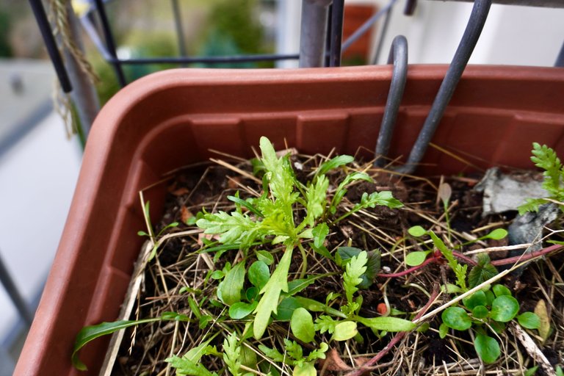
> How far off is the red plant stem @ (471, 261) from whoever took this picture, in cm?
Approx. 27.8 centimetres
> For this image, determine the depth of the serrated green leaf @ (272, 294). Use cm.
Approx. 24.9 centimetres
> ok so the black metal rod @ (207, 59) and the dead leaf @ (543, 319), which one is further away from the camera in this shot
The black metal rod
> I'd like the distance from the camera to the curved metal wire @ (393, 97). Use cm.
Approx. 29.4 centimetres
> How wide does the red plant stem @ (471, 261) measure, in cm?
Approx. 0.2 centimetres
